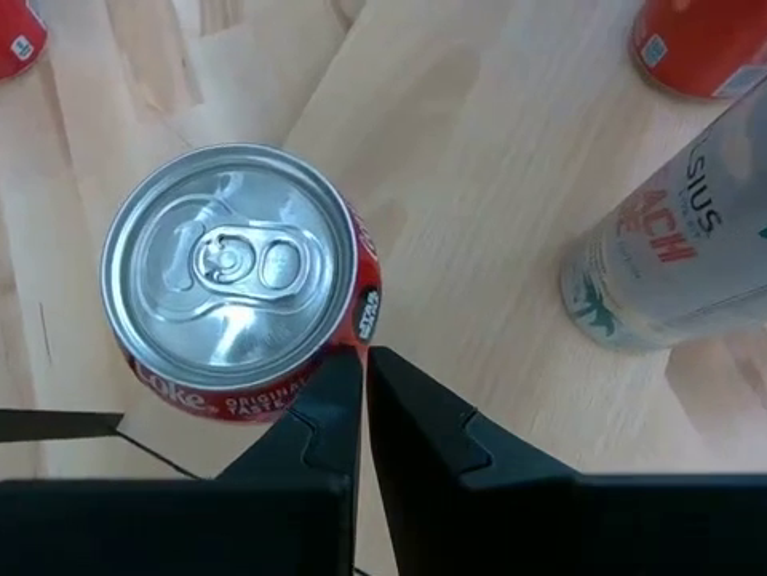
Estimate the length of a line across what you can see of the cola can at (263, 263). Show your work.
True size ≈ 5.5 cm
Opposite edges: (124, 351), (350, 209)
Apparent size = √((350 - 124)² + (351 - 209)²) = 267 px
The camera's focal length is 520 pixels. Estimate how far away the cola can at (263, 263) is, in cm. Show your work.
Distance from the camera = focal length · true size / apparent size = 520 · 5.5 / 267 = 10.7 cm
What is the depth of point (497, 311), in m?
0.226
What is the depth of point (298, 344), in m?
0.107
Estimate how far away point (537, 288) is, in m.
0.228
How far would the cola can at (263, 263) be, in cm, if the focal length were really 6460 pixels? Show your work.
Distance from the camera = focal length · true size / apparent size = 6460 · 5.5 / 267 = 133.1 cm
